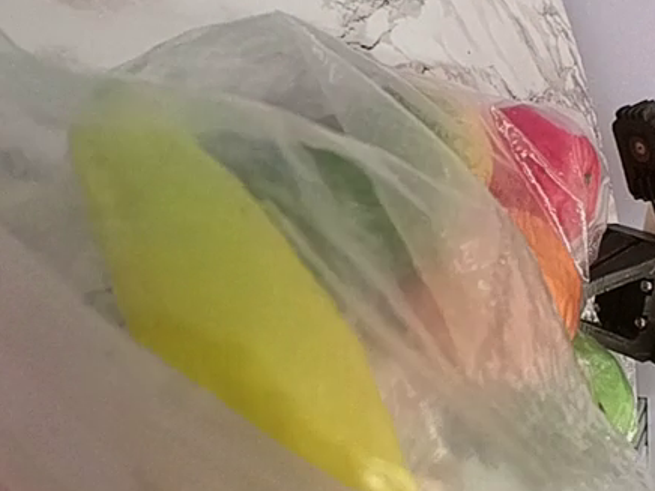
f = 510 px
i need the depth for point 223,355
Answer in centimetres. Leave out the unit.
10.4
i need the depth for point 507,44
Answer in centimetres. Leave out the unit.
36.1
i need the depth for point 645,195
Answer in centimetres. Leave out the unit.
24.4
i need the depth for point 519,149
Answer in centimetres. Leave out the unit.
21.7
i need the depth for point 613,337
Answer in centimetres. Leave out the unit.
24.2
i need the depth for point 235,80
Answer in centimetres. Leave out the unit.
16.7
